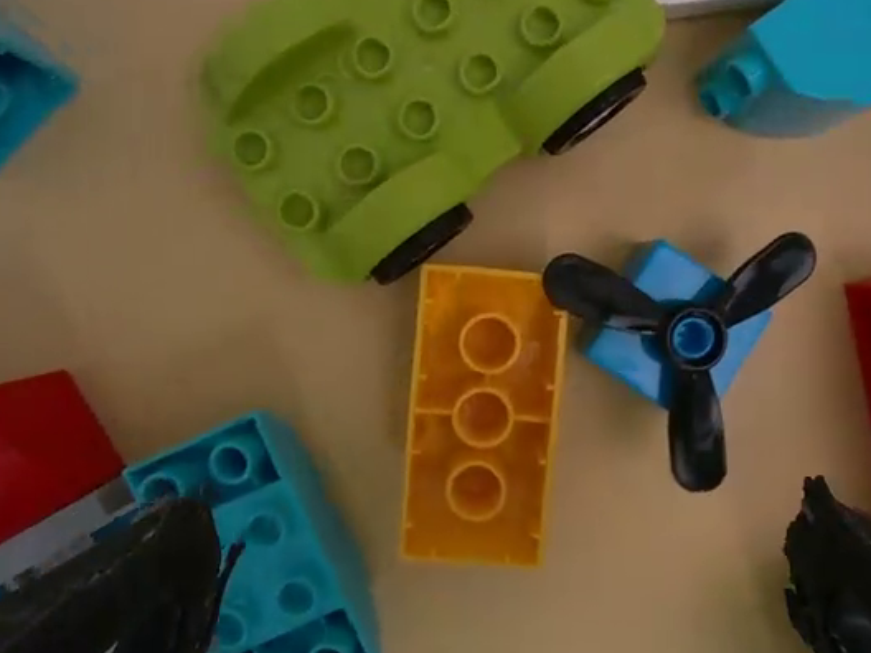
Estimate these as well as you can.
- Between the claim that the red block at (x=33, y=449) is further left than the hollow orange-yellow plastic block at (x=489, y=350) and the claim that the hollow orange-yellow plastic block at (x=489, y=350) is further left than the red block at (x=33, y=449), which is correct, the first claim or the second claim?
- The first claim.
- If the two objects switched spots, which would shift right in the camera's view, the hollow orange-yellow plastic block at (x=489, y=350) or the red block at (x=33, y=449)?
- The red block.
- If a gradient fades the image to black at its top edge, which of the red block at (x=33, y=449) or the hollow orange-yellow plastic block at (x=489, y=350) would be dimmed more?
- The hollow orange-yellow plastic block.
